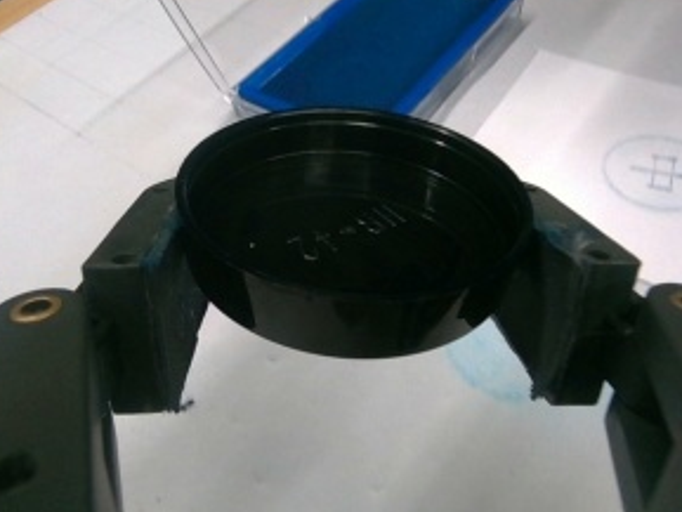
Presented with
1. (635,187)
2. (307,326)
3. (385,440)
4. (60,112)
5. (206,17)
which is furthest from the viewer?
(206,17)

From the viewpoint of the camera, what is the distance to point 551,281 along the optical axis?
0.260ft

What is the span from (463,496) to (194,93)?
23.6 cm

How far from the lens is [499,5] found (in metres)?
0.26

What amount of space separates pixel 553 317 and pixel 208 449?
13.0 centimetres

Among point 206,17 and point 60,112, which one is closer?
point 60,112

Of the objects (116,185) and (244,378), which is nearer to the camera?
(244,378)

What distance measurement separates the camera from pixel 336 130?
0.11 m

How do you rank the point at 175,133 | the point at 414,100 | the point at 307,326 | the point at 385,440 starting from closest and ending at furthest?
the point at 307,326
the point at 385,440
the point at 414,100
the point at 175,133

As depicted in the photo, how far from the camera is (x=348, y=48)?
26.0 centimetres

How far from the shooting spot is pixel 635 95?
23.5 cm

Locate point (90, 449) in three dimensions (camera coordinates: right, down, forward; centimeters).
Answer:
(-2.4, 1.8, 4.8)

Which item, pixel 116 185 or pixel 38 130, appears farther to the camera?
pixel 38 130

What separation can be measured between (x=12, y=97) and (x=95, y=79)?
5.4cm

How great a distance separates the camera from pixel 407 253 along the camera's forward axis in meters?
0.09

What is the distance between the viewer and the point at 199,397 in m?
0.18

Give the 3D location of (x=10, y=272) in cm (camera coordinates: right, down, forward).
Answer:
(-14.9, 0.7, 22.2)

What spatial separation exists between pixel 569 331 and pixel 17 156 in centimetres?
29.2

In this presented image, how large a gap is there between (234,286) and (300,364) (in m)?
0.11

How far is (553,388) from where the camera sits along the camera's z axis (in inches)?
3.12

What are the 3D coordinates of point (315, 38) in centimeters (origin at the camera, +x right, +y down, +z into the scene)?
(-1.4, -11.5, 26.8)

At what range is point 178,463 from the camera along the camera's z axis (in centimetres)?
16.7

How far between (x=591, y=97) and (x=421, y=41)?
84 millimetres
